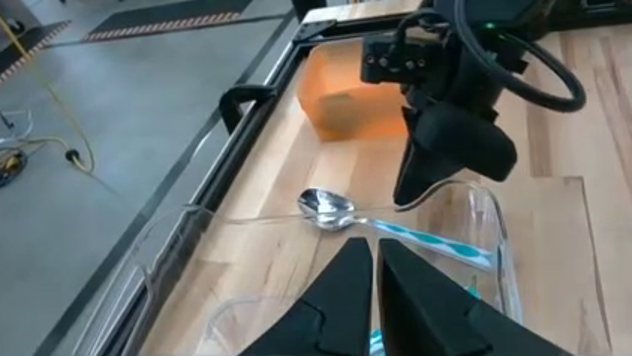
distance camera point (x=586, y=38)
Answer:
around 591 millimeters
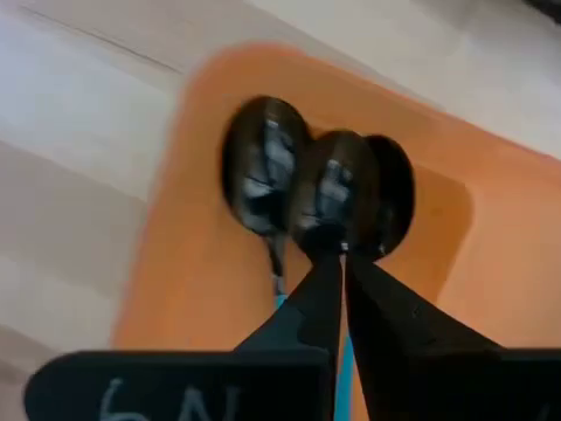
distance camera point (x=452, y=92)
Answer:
around 154 millimeters
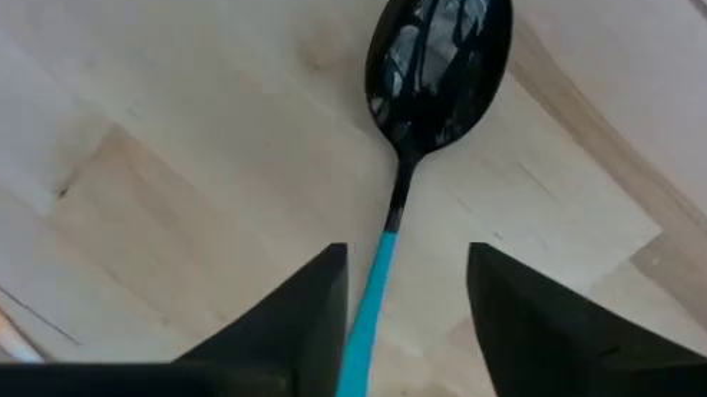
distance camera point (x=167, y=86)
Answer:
around 136 millimeters
